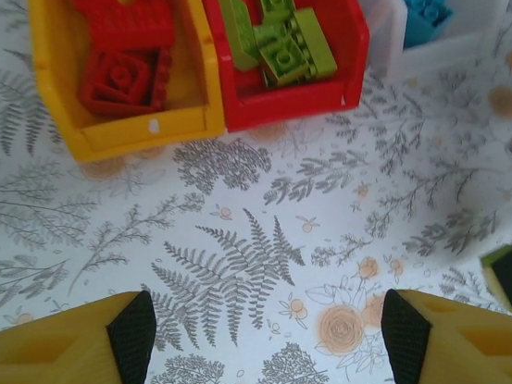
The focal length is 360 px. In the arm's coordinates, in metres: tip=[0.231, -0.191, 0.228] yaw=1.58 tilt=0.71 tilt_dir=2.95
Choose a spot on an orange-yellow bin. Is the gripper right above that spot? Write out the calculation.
Orange-yellow bin: pixel (111, 124)
Going straight down, the gripper lands at: (223, 277)
Error right in the image ≈ -0.088 m
Error up in the image ≈ 0.114 m
Image right, in the arm's axes = (cos(yaw), sin(yaw)) = (cos(1.58), sin(1.58)) = (-0.009, 1.000)
Image up, in the arm's axes = (-sin(yaw), cos(yaw)) = (-1.000, -0.009)
Move = error right * image right + error up * image up = -0.088 * (-0.009, 1.000) + 0.114 * (-1.000, -0.009) = (-0.113, -0.089) m
Goal = tip + move = (0.231, -0.191) + (-0.113, -0.089) = (0.118, -0.280) m
Distance to move = sqrt((-0.113)^2 + (-0.089)^2) = 0.144 m
Lined up (within 0.02 m)? 0.144 >= 0.02, so no
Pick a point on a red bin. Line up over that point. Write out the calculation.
Red bin: pixel (332, 92)
Going straight down, the gripper lands at: (223, 277)
Error right in the image ≈ 0.088 m
Error up in the image ≈ 0.152 m
Image right, in the arm's axes = (cos(yaw), sin(yaw)) = (cos(1.58), sin(1.58)) = (-0.009, 1.000)
Image up, in the arm's axes = (-sin(yaw), cos(yaw)) = (-1.000, -0.009)
Move = error right * image right + error up * image up = 0.088 * (-0.009, 1.000) + 0.152 * (-1.000, -0.009) = (-0.153, 0.087) m
Goal = tip + move = (0.231, -0.191) + (-0.153, 0.087) = (0.078, -0.104) m
Distance to move = sqrt((-0.153)^2 + 0.087^2) = 0.176 m
Lined up already (within 0.02 m)? 0.176 >= 0.02, so no
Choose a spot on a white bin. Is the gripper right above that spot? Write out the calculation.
White bin: pixel (467, 31)
Going straight down, the gripper lands at: (223, 277)
Error right in the image ≈ 0.240 m
Error up in the image ≈ 0.234 m
Image right, in the arm's axes = (cos(yaw), sin(yaw)) = (cos(1.58), sin(1.58)) = (-0.009, 1.000)
Image up, in the arm's axes = (-sin(yaw), cos(yaw)) = (-1.000, -0.009)
Move = error right * image right + error up * image up = 0.240 * (-0.009, 1.000) + 0.234 * (-1.000, -0.009) = (-0.236, 0.238) m
Goal = tip + move = (0.231, -0.191) + (-0.236, 0.238) = (-0.005, 0.047) m
Distance to move = sqrt((-0.236)^2 + 0.238^2) = 0.335 m
Lined up (within 0.02 m)? 0.335 >= 0.02, so no
